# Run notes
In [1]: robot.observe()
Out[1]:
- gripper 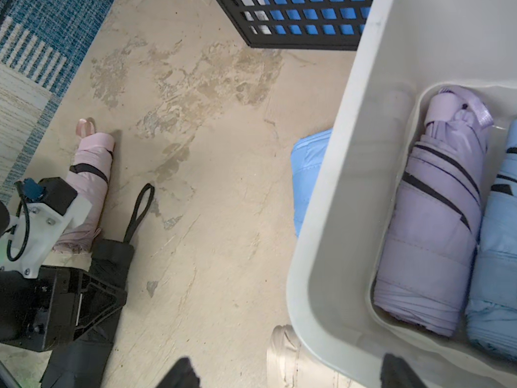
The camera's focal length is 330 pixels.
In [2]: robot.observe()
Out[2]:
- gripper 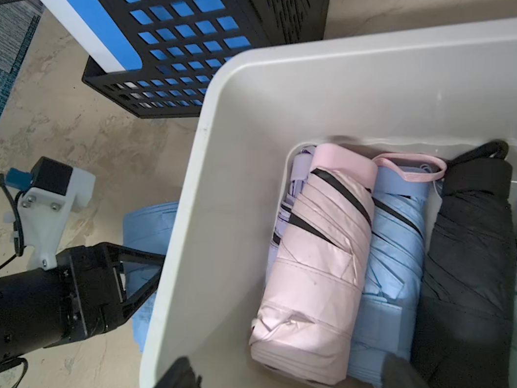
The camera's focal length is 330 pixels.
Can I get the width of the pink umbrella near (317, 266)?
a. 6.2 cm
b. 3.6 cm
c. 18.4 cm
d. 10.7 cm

a. 6.2 cm

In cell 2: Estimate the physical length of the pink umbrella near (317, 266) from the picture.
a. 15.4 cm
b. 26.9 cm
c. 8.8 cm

a. 15.4 cm

